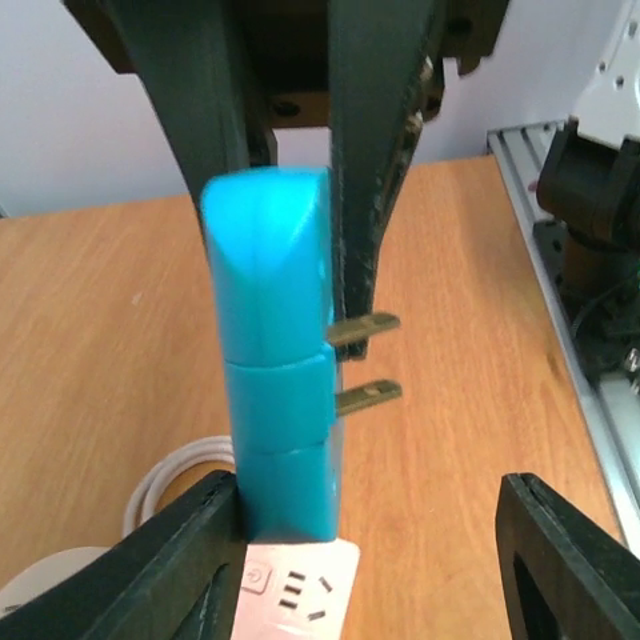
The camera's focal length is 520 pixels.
Could a parallel gripper set to 3 centimeters close around the light blue plug?
Yes
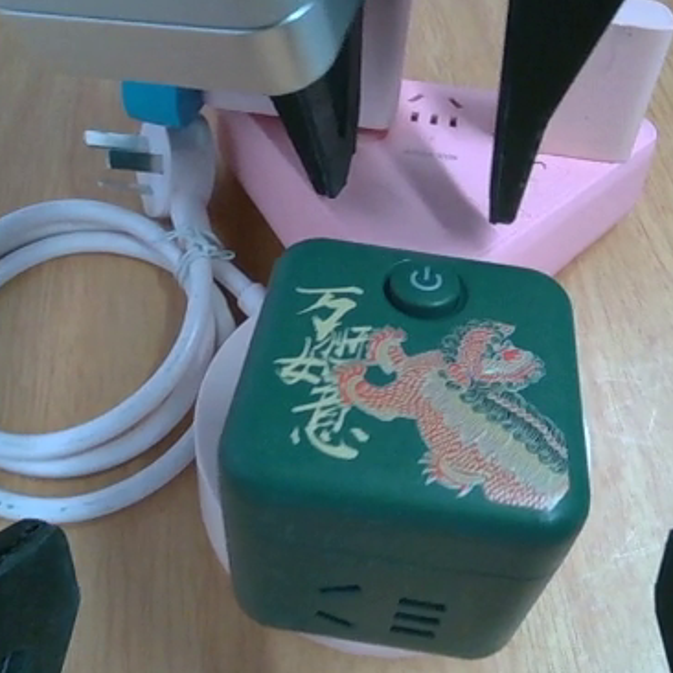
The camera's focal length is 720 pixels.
Could a parallel gripper set to 13 centimeters close around the dark green socket cube?
Yes
